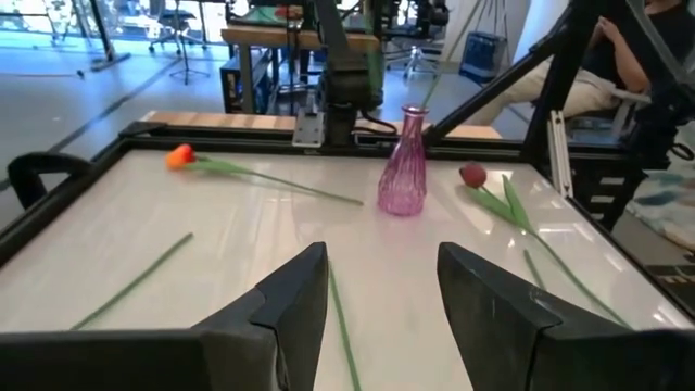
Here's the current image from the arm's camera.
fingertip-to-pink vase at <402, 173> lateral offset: Right by 5.8cm
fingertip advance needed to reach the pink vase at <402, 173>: 36.4cm
